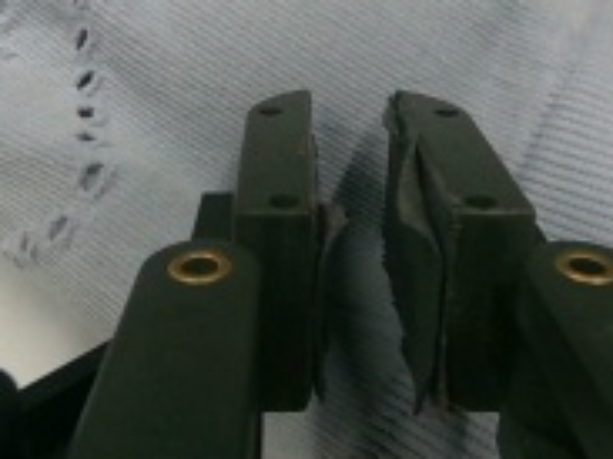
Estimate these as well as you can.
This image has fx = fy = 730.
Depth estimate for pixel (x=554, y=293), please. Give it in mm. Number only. 68
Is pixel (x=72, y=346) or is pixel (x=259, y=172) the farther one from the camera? pixel (x=72, y=346)
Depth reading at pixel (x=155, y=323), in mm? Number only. 64
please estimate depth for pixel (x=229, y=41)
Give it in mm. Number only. 103
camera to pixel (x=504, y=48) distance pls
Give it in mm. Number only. 109
